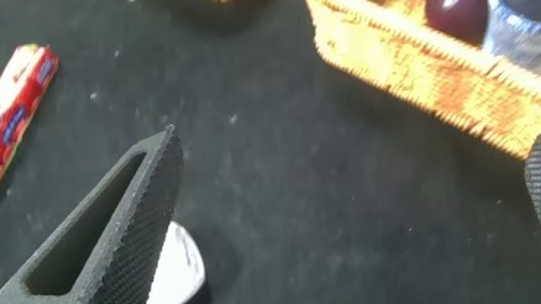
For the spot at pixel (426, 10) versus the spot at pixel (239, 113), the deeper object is the spot at pixel (239, 113).
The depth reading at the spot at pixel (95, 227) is 97 mm.
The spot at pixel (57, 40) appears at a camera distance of 409 mm.
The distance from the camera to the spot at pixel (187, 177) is 308 mm.
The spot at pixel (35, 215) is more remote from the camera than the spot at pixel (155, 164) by 221 mm.
